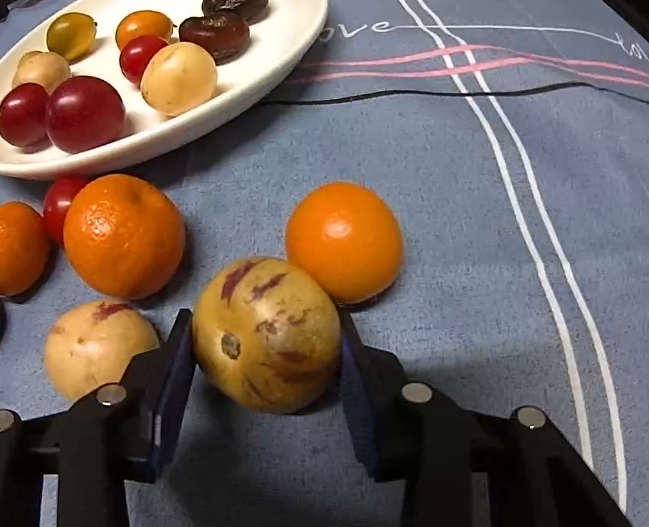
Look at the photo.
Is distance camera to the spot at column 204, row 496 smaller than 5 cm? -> No.
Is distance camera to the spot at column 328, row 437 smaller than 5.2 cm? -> No.
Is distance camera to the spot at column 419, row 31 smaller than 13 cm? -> No.
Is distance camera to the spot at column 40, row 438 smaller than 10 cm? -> Yes.
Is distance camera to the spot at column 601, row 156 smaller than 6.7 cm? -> No.
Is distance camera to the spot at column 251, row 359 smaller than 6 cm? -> No.
